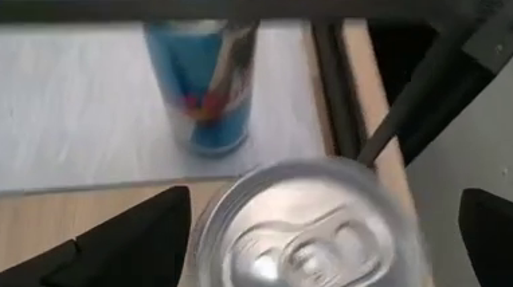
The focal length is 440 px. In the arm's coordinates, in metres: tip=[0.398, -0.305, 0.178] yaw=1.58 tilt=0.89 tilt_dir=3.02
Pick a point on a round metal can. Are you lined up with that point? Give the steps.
Round metal can: pixel (306, 252)
Spot straight below the gripper: (325, 210)
Offset right in the image ≈ -0.004 m
Offset up in the image ≈ -0.010 m
Image right, in the arm's axes = (cos(yaw), sin(yaw)) = (cos(1.58), sin(1.58)) = (-0.009, 1.000)
Image up, in the arm's axes = (-sin(yaw), cos(yaw)) = (-1.000, -0.009)
Move = offset right × image right + offset up × image up = -0.004 × (-0.009, 1.000) + (-0.010) × (-1.000, -0.009) = (0.010, -0.004) m
Goal = tip + move = (0.398, -0.305) + (0.010, -0.004) = (0.408, -0.309) m
Length of the move = √(0.010² + (-0.004)²) = 0.011 m
Lined up (within 0.02 m)? 0.011 < 0.02, so yes
